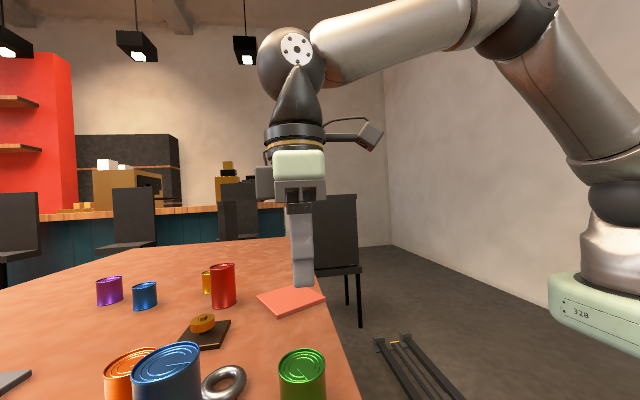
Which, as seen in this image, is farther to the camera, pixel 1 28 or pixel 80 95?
pixel 80 95

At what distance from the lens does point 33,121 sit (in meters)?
3.045

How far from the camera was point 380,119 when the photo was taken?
14.899 feet

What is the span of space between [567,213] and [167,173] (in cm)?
478.6

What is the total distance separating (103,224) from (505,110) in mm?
4194

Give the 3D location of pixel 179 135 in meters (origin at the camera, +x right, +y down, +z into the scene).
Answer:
(-2.492, -1.144, 4.002)

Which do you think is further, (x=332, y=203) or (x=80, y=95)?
(x=80, y=95)

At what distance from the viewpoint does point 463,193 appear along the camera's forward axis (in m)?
2.654

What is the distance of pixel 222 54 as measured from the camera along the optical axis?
13.482 feet

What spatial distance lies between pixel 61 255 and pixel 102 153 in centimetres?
190.1

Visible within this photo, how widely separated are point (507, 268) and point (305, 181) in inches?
108.51

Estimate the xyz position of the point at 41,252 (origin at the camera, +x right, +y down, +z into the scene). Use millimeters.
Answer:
(-2626, 495, 2128)

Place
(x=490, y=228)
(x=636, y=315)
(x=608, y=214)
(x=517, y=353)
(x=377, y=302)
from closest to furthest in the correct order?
(x=636, y=315)
(x=608, y=214)
(x=517, y=353)
(x=377, y=302)
(x=490, y=228)

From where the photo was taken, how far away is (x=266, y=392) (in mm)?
293

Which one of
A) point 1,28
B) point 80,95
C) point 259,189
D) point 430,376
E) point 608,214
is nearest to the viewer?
point 259,189

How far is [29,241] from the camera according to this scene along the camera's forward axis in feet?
6.860

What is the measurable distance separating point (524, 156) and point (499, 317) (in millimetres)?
1361

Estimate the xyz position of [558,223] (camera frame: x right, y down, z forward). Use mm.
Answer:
(1835, 181, 1737)

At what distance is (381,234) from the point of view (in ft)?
14.893

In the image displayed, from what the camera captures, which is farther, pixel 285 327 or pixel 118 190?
pixel 118 190

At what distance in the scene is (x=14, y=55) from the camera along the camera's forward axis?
2.838 m

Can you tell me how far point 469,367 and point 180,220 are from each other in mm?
2801

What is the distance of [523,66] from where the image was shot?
35.1cm
